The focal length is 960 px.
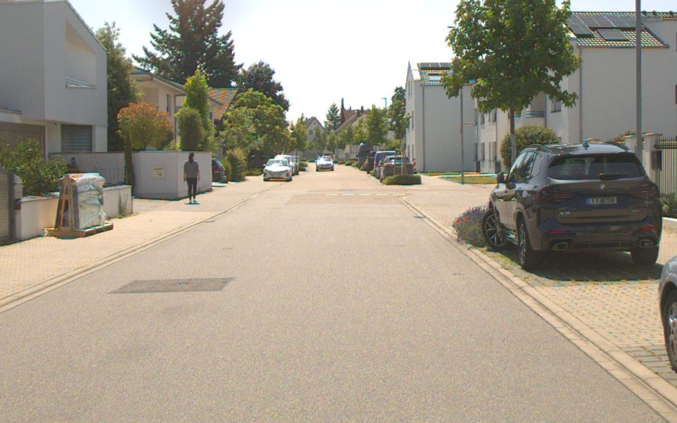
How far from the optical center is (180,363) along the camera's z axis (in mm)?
7471

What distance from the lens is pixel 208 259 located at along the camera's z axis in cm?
1582

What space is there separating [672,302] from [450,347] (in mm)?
1873

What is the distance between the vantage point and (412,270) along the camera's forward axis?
1377cm

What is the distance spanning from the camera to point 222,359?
7.69 metres

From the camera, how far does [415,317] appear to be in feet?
31.4

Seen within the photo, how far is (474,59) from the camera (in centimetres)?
1833

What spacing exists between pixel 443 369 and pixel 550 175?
20.2 feet

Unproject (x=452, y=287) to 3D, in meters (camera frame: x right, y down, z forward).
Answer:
(1.41, 0.89, 11.85)

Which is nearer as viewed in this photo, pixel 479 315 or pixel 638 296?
pixel 479 315

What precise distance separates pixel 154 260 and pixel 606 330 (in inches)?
355

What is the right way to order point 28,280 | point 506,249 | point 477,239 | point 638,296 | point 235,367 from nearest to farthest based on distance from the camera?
point 235,367, point 638,296, point 28,280, point 506,249, point 477,239

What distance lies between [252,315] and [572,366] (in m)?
3.57

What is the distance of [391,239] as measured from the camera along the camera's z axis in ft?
63.3

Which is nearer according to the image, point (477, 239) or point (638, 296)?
point (638, 296)

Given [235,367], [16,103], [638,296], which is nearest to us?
[235,367]

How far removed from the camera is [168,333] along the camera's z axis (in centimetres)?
879

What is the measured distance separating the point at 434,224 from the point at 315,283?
39.2ft

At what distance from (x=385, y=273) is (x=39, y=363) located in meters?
6.34

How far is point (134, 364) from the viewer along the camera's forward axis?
757 cm

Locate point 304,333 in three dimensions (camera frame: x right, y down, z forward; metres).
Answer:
(-0.31, 1.04, 8.71)

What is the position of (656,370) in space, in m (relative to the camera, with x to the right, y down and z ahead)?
(2.32, 1.11, 7.04)

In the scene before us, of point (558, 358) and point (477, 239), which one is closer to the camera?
point (558, 358)
